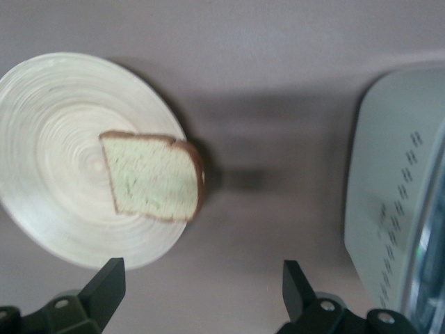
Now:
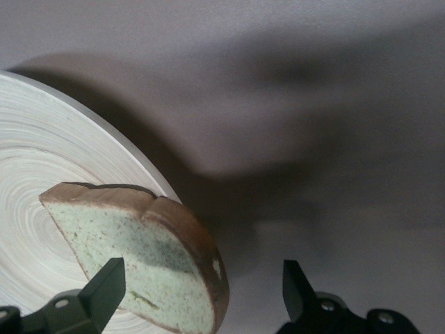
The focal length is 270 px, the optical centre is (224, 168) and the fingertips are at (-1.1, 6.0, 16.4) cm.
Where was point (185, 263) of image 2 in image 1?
[188, 171]
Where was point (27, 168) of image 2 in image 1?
[90, 118]
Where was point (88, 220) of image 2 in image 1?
[132, 150]
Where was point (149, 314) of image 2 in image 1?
[154, 212]
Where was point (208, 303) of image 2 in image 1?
[196, 194]
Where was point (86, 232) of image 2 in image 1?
[127, 158]
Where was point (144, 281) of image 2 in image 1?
[158, 188]
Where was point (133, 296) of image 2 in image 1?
[146, 201]
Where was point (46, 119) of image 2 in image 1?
[123, 90]
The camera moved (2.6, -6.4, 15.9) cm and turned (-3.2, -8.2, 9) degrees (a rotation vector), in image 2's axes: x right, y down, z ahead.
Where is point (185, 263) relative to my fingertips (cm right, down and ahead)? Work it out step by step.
In image 1: (188, 171)
Lens distortion: small
Without the rotation = (188, 171) rotated by (3.2, 8.2, -9) degrees = (226, 159)
Shift in y = 159 - 263 = -104 px
Pixels from centre = 159 - 168 = -9 px
Depth = (focal length * move down - pixels from centre * move ahead) / shift = (270 * (-6.4) - (-9) * 15.9) / (-104) = (-1728 - (-143.1)) / (-104) = -1584.9 / (-104) = 15.2 cm
Right of the camera = (x - centre x) * depth / focal length = (185 - 224) * 15.2 / 270 = -2.2 cm
Down from the camera = (y - centre y) * depth / focal length = (263 - 168) * 15.2 / 270 = 5.3 cm
From the fingertips = (right, down, depth) - fingertips = (-2.2, 5.3, 15.2) - (-1.1, 6.0, 16.4) = (-1.1, -0.7, -1.2) cm
Between the fingers? yes
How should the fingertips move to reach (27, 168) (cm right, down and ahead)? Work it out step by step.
In image 1: (90, 118)
Lens distortion: small
Without the rotation = (90, 118) rotated by (3.2, 8.2, -9) degrees = (127, 123)
Shift in x = 127 - 27 = 100 px
Pixels from centre = 127 - 224 = -97 px
Depth = (focal length * move right - pixels from centre * move ahead) / shift = (270 * 2.6 - (-97) * 15.9) / 100 = (702 - (-1542.3)) / 100 = 2244.3 / 100 = 22.4 cm
Right of the camera ≈ -16.5 cm
Down from the camera ≈ 0.1 cm
From the fingertips = (right, down, depth) - fingertips = (-16.5, 0.1, 22.4) - (-1.1, 6.0, 16.4) = (-15.4, -5.9, 6.0) cm
Between the fingers? no
